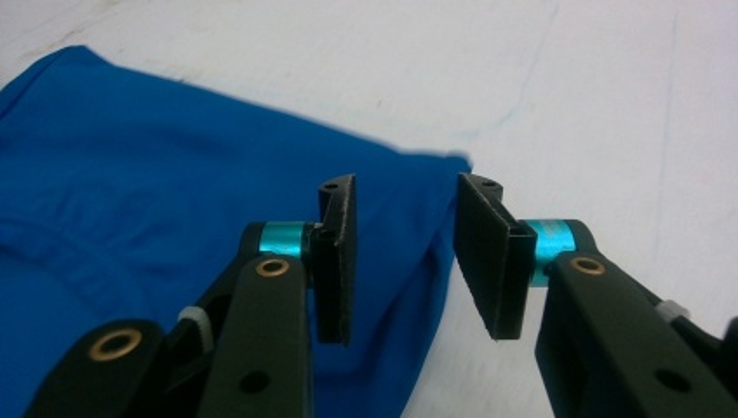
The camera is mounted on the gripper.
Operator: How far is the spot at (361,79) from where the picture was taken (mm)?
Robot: Approx. 248 millimeters
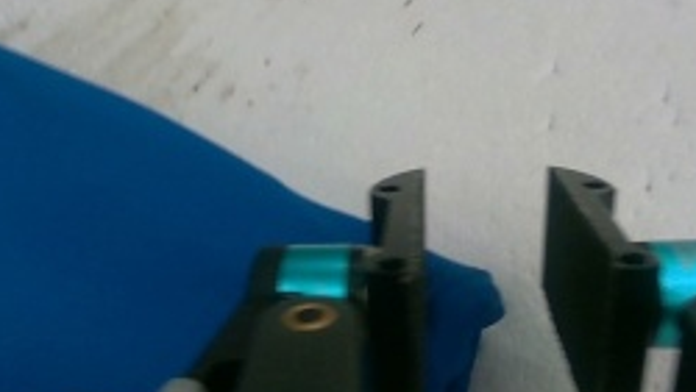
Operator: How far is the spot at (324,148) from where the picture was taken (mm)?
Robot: Approx. 157 millimeters
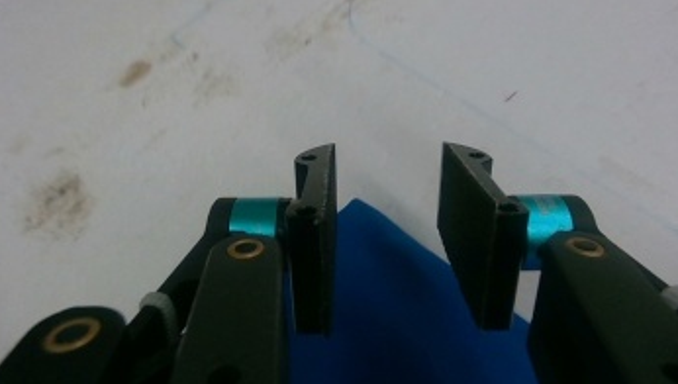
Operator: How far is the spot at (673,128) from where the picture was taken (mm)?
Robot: Approx. 133 millimeters
